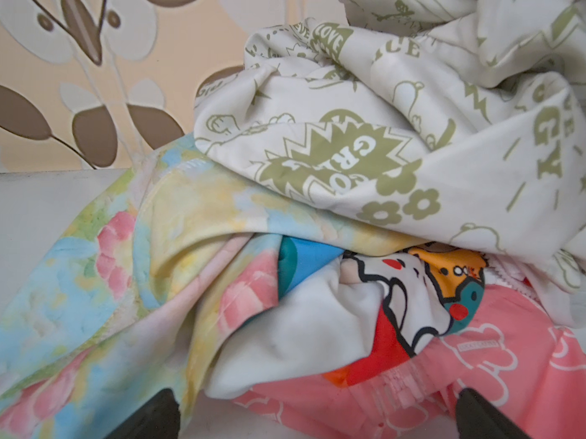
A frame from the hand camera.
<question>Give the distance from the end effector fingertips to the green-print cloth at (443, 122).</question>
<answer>11.6cm</answer>
